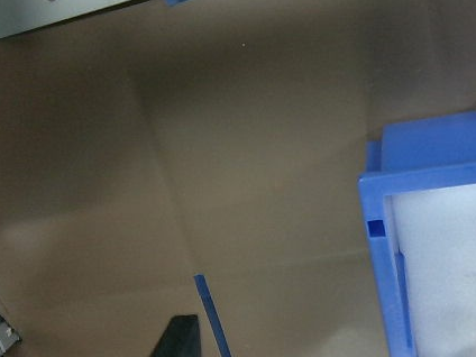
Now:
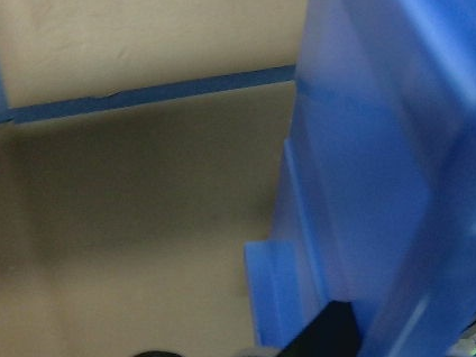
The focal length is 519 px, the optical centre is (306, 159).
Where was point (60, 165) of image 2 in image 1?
out of view
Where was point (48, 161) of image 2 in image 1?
out of view
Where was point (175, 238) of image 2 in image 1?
out of view
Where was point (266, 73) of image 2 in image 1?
out of view
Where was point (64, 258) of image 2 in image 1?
[465, 60]
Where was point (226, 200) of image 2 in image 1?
out of view
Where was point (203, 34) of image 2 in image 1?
out of view
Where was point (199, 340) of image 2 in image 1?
out of view
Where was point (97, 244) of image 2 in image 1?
out of view
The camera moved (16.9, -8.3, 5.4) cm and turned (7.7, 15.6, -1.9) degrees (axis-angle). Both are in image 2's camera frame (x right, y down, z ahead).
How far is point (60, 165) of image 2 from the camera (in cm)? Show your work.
In image 1: out of view, so can't triangulate
Depth by eye ≈ 32.9 cm
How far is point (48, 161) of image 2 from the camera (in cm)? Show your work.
In image 1: out of view, so can't triangulate
Depth by eye ≈ 32.8 cm
